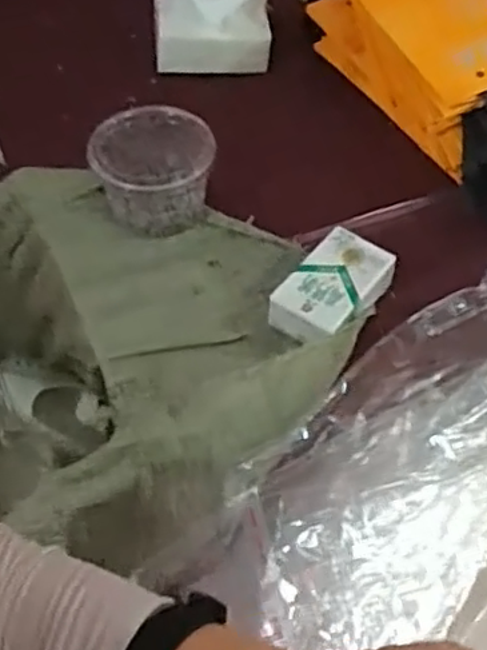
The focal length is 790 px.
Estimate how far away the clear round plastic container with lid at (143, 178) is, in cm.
76.2
